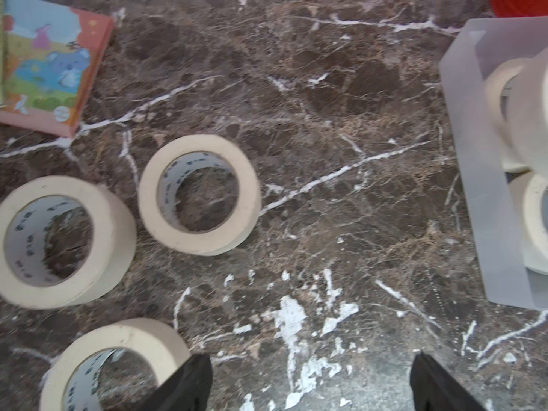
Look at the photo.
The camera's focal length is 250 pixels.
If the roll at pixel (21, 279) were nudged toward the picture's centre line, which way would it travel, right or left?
right

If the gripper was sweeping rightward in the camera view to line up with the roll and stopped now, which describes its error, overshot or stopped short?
overshot

